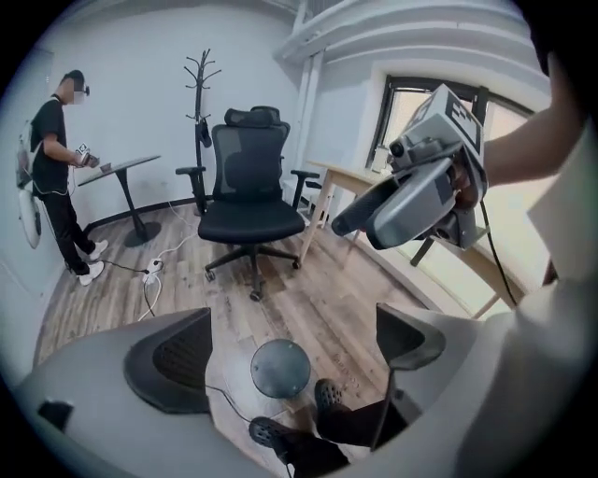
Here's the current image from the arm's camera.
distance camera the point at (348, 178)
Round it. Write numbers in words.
fifty-five centimetres
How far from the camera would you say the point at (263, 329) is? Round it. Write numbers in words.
sixty-six centimetres
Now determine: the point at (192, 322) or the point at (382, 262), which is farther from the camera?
the point at (382, 262)
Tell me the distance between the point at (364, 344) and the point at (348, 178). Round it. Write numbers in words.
eighty-seven centimetres
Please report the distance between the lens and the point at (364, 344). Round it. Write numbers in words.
sixty-four centimetres
